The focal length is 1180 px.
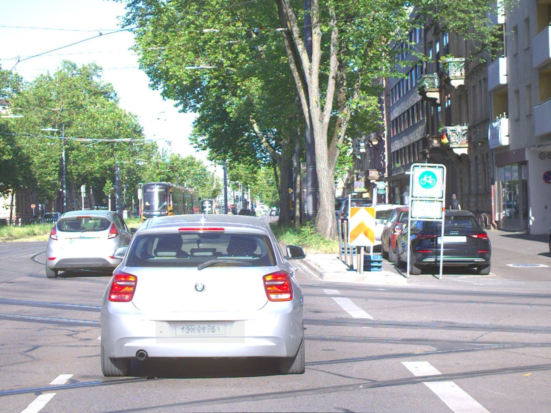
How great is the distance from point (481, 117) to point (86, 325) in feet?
169

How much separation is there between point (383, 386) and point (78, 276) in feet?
53.6

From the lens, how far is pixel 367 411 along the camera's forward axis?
8.59 m

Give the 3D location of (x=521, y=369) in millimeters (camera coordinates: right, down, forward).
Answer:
(2199, 1449, 10581)

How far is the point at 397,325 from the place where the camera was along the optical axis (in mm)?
14809

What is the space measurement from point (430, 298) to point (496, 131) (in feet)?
136

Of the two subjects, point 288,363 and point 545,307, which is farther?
point 545,307

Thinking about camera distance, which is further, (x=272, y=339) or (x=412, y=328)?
(x=412, y=328)

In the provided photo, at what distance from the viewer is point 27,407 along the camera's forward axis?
8.91 metres

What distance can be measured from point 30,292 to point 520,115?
3692 centimetres

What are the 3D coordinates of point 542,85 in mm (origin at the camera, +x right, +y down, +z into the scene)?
(11274, -5101, 49935)

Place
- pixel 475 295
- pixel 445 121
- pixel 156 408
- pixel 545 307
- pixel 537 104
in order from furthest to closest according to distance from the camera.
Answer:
pixel 445 121
pixel 537 104
pixel 475 295
pixel 545 307
pixel 156 408

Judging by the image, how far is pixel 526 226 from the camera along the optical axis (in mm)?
53623

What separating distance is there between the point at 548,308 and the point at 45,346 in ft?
24.8

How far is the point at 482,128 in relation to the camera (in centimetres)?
6394

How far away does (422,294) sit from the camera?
19.5 metres

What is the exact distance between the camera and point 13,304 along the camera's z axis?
18.1m

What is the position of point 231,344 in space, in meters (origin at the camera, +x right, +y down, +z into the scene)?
(-0.35, 1.08, 9.28)

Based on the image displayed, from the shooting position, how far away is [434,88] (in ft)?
246

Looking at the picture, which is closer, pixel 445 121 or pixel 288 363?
pixel 288 363

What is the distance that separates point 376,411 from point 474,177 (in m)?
59.7

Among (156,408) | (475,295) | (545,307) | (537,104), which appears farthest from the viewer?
(537,104)

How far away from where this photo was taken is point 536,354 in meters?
11.6
